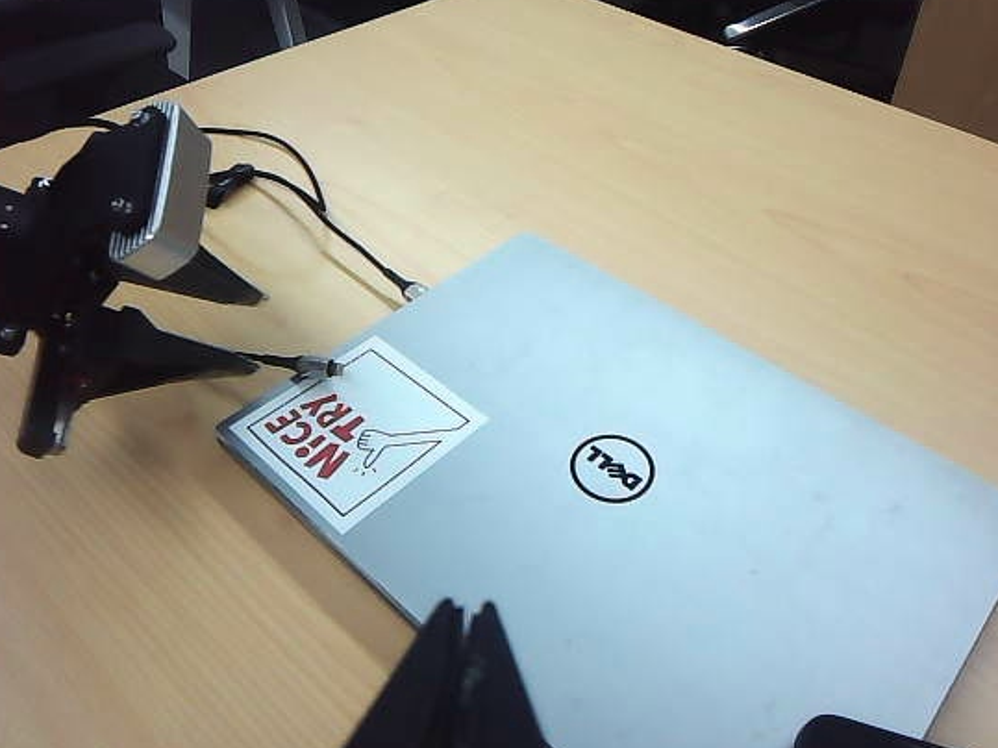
Test item: indicate whether the sticker is located left or right of the gripper. Answer: left
Is 100 mm more than the distance from the fingertips to the laptop? (yes/no) Answer: no
Checking: how far is the sticker from my camera right now (mm)? Leave out the unit. Answer: 414
